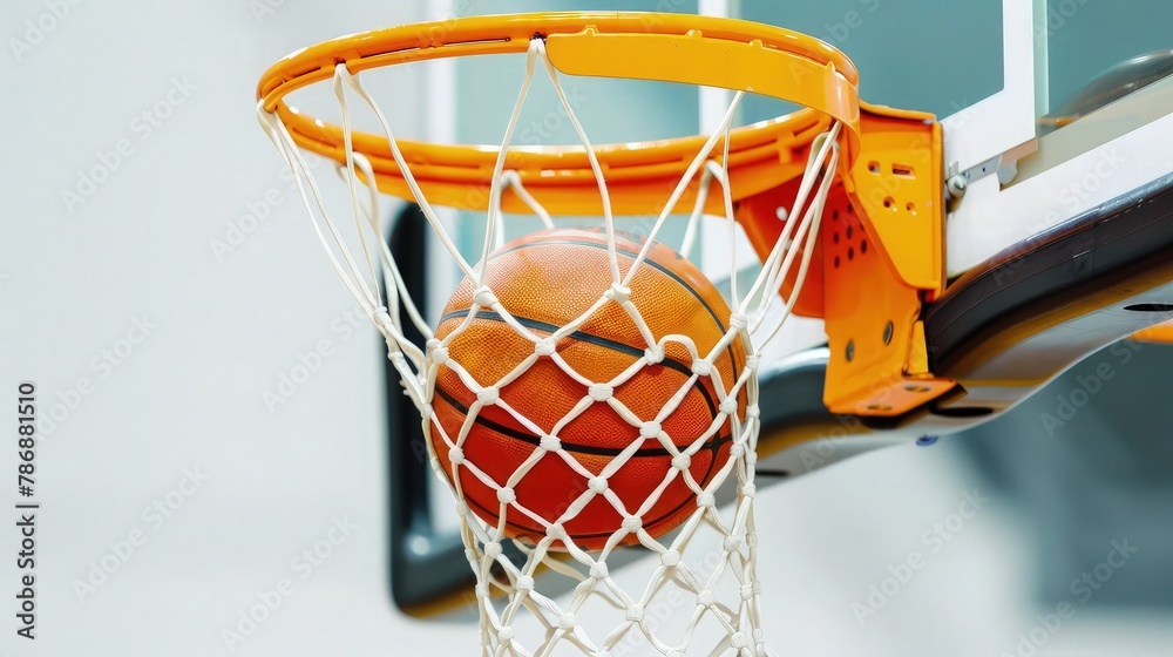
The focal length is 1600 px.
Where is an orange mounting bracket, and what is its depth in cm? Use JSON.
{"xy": [874, 265], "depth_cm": 143.2}
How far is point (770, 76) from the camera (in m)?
1.182
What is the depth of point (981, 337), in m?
1.347
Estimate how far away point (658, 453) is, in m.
1.193
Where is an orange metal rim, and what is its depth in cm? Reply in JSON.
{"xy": [604, 59], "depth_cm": 116.4}
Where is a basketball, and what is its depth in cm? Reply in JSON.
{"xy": [560, 395], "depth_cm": 117.6}
